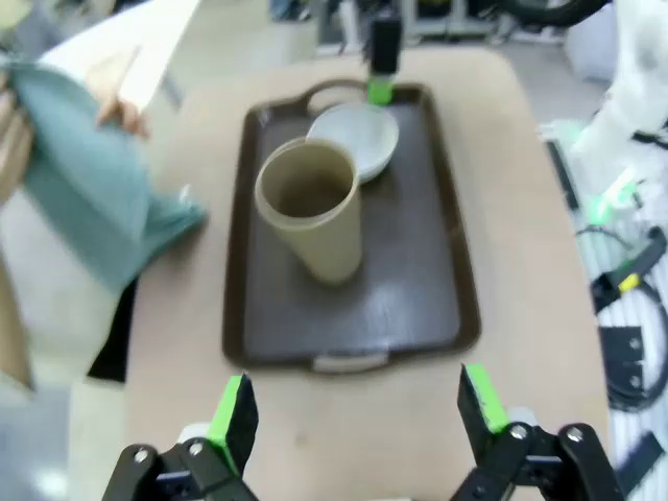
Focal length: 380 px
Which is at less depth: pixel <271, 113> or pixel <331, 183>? pixel <331, 183>
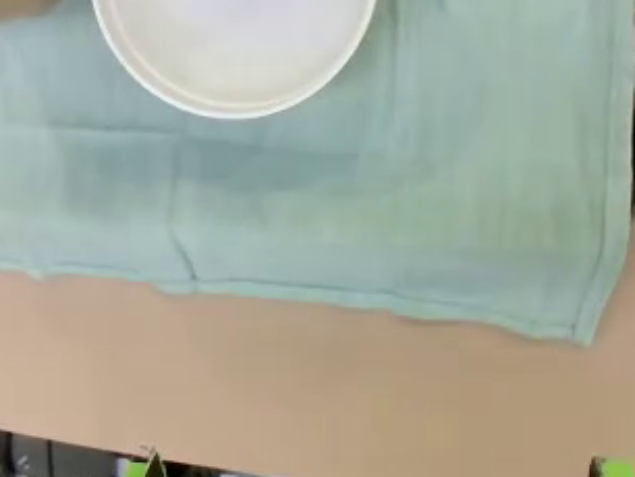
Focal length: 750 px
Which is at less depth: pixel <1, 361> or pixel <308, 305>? pixel <308, 305>
